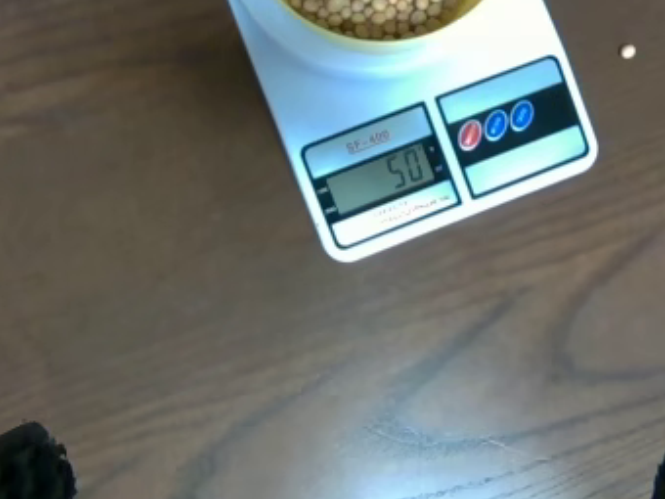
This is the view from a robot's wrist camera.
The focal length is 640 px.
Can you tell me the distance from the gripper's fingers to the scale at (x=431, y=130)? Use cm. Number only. 24.6
